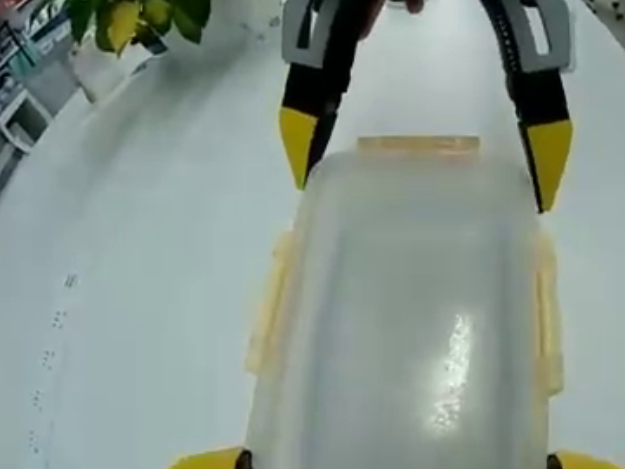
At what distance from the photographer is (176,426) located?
8.16 inches

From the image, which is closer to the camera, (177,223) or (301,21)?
(301,21)

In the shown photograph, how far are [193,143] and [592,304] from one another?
0.387 m

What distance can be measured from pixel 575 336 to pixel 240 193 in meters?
0.265

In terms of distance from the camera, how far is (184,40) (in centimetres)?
45.2

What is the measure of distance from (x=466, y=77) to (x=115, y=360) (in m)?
0.396

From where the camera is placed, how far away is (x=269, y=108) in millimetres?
367

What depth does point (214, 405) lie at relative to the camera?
207mm

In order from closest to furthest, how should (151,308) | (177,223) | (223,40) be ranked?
(151,308) < (177,223) < (223,40)

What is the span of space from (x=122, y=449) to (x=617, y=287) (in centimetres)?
35.4

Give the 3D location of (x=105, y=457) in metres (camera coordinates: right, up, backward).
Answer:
(-0.172, -0.155, -0.211)

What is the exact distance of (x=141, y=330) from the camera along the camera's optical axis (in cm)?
26.0

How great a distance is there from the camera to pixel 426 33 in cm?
38.4

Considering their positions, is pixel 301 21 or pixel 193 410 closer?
pixel 301 21

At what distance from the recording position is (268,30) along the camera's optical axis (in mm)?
458

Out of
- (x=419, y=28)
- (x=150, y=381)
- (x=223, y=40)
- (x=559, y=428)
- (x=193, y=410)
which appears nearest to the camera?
(x=559, y=428)

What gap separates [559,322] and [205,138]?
14.22 inches

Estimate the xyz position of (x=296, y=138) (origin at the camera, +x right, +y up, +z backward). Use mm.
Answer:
(-9, 47, -175)

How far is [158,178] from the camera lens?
366 mm

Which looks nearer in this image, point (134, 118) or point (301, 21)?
point (301, 21)

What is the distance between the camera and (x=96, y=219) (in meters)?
0.375

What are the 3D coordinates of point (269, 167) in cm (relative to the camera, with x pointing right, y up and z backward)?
(-3.7, 5.7, -31.0)

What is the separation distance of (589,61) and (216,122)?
1.367 feet
